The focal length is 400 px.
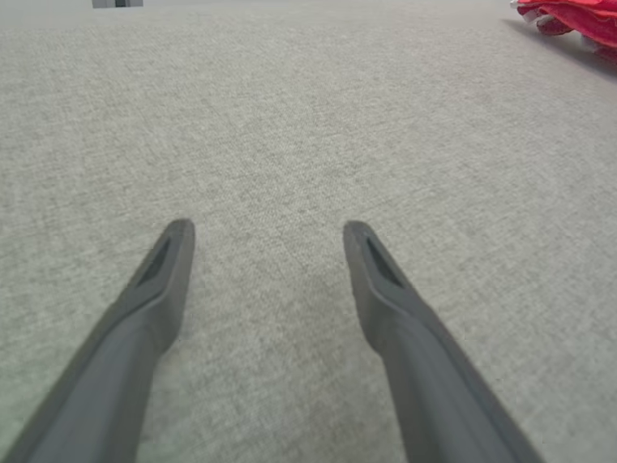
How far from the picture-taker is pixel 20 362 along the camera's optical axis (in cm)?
8.5

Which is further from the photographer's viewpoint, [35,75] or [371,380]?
[35,75]

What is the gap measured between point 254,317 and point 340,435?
0.110 ft

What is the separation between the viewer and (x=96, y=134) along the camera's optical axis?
139 mm

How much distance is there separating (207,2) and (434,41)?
0.465m

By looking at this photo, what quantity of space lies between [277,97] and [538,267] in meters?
0.123

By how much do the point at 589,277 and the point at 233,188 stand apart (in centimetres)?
12.5

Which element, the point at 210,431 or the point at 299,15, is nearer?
the point at 210,431

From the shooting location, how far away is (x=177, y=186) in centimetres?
12.9

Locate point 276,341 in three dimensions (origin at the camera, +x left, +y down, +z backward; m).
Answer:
(0.008, 0.027, -0.101)

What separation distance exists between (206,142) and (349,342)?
9.0cm

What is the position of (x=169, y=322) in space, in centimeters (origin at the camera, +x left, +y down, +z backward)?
(2.9, 1.9, -8.2)

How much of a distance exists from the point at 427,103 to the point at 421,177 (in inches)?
2.52

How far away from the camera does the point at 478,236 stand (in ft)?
0.467

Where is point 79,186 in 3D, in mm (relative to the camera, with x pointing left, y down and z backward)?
(72, -14, -121)

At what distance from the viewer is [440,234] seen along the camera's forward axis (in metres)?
0.139

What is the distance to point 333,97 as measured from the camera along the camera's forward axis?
0.188 metres

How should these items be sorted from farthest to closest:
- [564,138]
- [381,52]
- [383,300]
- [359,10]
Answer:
[359,10] → [381,52] → [564,138] → [383,300]

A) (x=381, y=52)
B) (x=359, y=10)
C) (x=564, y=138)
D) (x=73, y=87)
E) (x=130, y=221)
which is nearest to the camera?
(x=130, y=221)

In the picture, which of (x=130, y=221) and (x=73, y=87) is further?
(x=73, y=87)

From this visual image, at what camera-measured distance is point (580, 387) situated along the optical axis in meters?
0.113

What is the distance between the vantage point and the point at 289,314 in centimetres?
10.7

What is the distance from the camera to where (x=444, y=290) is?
0.406ft
